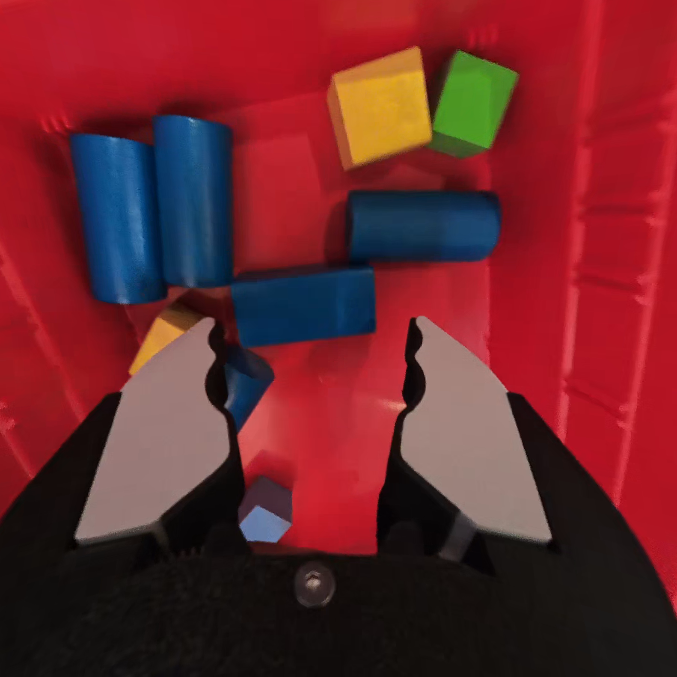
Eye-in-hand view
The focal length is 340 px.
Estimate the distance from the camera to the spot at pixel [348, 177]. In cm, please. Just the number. 15.9
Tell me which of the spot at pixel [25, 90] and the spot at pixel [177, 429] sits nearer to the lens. spot at pixel [177, 429]
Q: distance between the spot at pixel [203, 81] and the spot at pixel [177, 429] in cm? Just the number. 11.7
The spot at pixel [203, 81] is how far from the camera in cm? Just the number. 11.7
